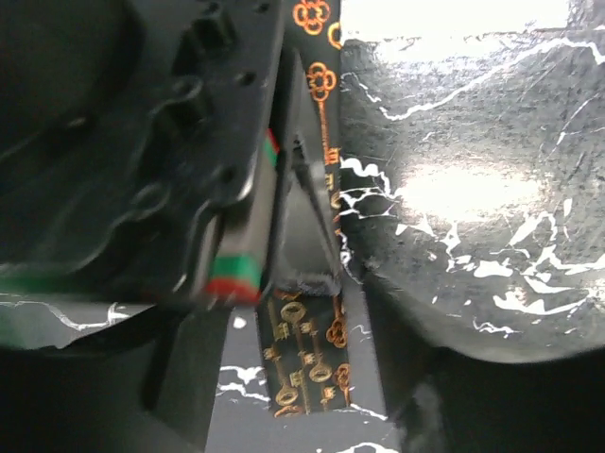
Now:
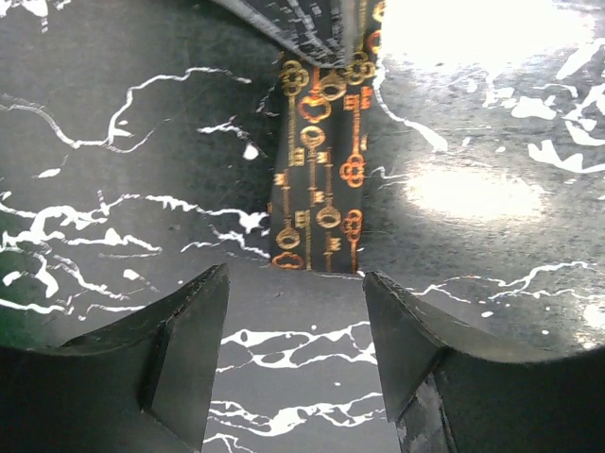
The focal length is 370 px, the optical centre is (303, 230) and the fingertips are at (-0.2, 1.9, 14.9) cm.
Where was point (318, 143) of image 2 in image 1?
[299, 317]
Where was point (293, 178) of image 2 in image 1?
[282, 348]
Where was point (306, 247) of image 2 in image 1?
[304, 399]
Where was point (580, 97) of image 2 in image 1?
[533, 257]
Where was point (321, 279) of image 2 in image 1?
[320, 417]
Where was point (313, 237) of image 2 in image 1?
[309, 390]
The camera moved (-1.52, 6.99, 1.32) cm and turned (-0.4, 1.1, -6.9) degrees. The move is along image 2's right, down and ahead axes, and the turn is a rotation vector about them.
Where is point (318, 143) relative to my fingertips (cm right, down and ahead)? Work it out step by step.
In image 1: (299, 317)
Lens distortion: small
Corrected for the turn = (299, 317) rotated by (0.4, -1.1, 6.9) degrees = (282, 313)
Shift in y = 313 - 143 = 170 px
Pixels from centre = 313 - 230 = 83 px
Depth = (focal length × move down - pixels from centre × move ahead) / shift = (370 × 6.99 - 83 × 1.32) / 170 = (2586.3 - 109.56) / 170 = 2476.74 / 170 = 14.6 cm
Right of the camera = (x - centre x) × depth / focal length = (318 - 303) × 14.6 / 370 = 0.6 cm
Down from the camera = (y - centre y) × depth / focal length = (143 - 230) × 14.6 / 370 = -3.4 cm
Offset = (right, down, depth) - fingertips = (0.6, -3.4, 14.6) - (-0.2, 1.9, 14.9) = (0.8, -5.3, -0.3) cm
Between the fingers? no
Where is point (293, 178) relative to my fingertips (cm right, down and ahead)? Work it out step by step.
In image 1: (282, 348)
Lens distortion: small
Corrected for the turn = (282, 348) rotated by (0.4, -1.1, 6.9) degrees = (261, 342)
Shift in y = 342 - 178 = 164 px
Pixels from centre = 342 - 230 = 112 px
Depth = (focal length × move down - pixels from centre × move ahead) / shift = (370 × 6.99 - 112 × 1.32) / 164 = (2586.3 - 147.84) / 164 = 2438.46 / 164 = 14.9 cm
Right of the camera = (x - centre x) × depth / focal length = (293 - 303) × 14.9 / 370 = -0.4 cm
Down from the camera = (y - centre y) × depth / focal length = (178 - 230) × 14.9 / 370 = -2.1 cm
Offset = (right, down, depth) - fingertips = (-0.4, -2.1, 14.9) - (-0.2, 1.9, 14.9) = (-0.2, -4.0, 0.0) cm
Between the fingers? no
